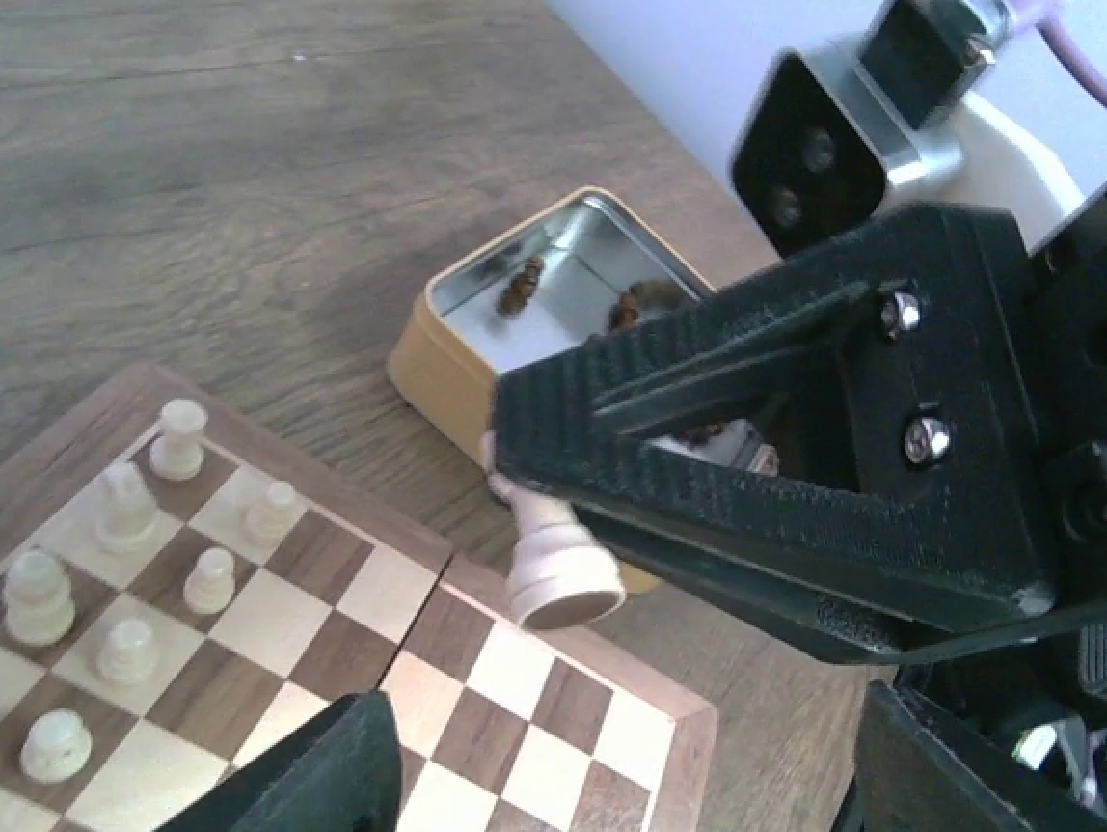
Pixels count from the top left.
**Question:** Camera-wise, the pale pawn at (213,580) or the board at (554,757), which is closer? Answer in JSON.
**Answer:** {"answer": "pale pawn"}

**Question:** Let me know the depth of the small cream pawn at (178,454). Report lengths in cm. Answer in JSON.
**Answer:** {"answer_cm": 26.6}

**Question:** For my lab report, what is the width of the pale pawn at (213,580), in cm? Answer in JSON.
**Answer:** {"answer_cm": 1.6}

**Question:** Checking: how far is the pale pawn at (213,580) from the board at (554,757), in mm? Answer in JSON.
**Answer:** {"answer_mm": 141}

